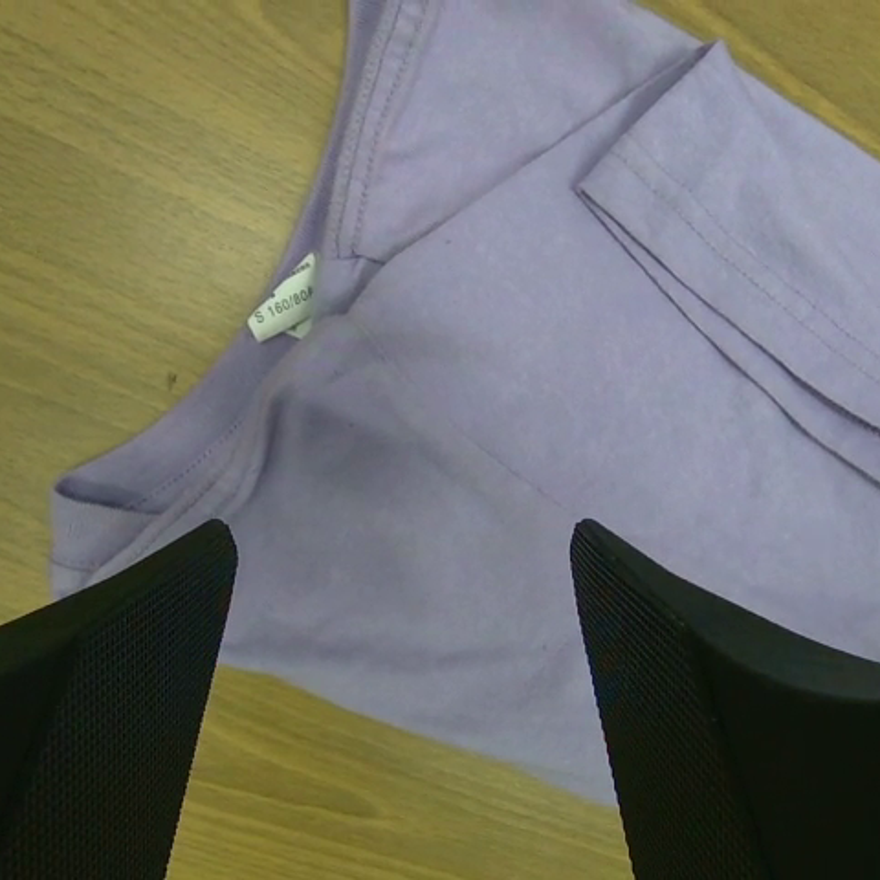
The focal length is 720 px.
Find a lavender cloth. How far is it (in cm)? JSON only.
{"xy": [626, 294], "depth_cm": 21.9}
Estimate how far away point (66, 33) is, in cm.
18.6
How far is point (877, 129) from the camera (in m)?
0.222
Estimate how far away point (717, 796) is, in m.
0.076
